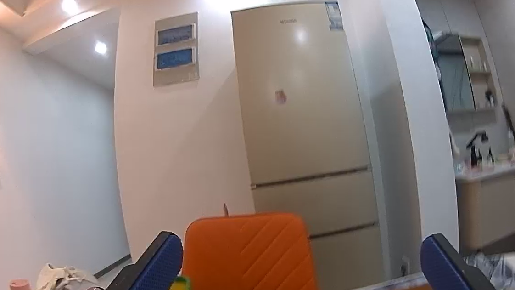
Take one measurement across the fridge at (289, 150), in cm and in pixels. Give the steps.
Physical span ≈ 50.7 cm
Endpoints: (247, 157), (365, 138)
Span in the image = √((365 - 247)² + (157 - 138)²) = 120 px
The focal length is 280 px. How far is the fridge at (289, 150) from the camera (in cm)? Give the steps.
Distance from the camera = focal length · physical span / span in the image = 280 · 50.7 / 120 = 118.3 cm
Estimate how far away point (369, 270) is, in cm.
114.5
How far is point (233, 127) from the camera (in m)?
1.648
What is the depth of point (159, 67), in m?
1.626
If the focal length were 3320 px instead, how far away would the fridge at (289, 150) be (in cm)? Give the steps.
Distance from the camera = focal length · physical span / span in the image = 3320 · 50.7 / 120 = 1402.7 cm
